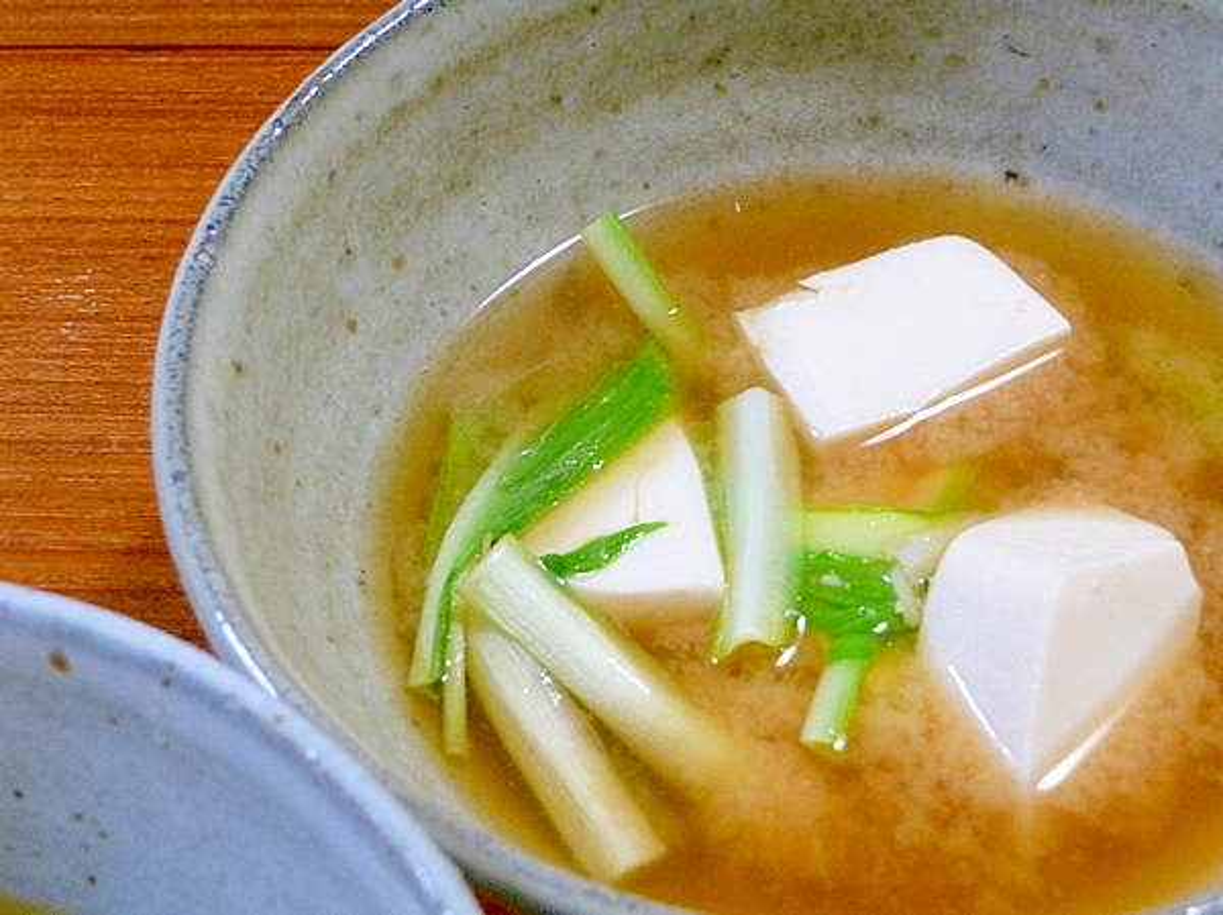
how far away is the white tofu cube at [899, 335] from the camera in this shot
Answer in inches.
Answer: The white tofu cube at [899, 335] has a depth from the camera of 7.9 inches.
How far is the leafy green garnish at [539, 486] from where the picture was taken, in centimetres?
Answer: Looking through the camera, the leafy green garnish at [539, 486] is about 18.8 centimetres away.
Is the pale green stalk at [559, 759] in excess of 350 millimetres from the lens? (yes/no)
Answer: no
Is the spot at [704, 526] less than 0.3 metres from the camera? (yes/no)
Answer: yes
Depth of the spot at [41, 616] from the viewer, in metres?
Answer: The distance between the lens and the spot at [41, 616] is 0.132 metres.
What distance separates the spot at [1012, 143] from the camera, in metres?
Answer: The spot at [1012, 143] lies at roughly 0.222 metres from the camera.
